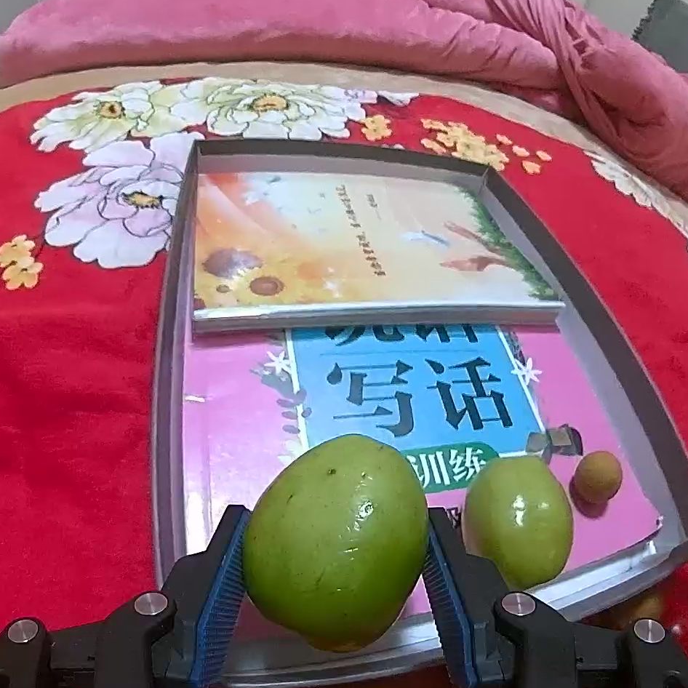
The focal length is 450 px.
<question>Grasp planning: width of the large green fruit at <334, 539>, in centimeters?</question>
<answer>The large green fruit at <334, 539>: about 4.1 cm.</answer>
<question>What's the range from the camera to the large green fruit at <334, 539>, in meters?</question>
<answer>Depth: 0.090 m.</answer>
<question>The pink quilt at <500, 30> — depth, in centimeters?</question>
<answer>I'd say 52.0 cm.</answer>
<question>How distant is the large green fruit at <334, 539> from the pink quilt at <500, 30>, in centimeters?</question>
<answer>The distance is about 82.2 cm.</answer>
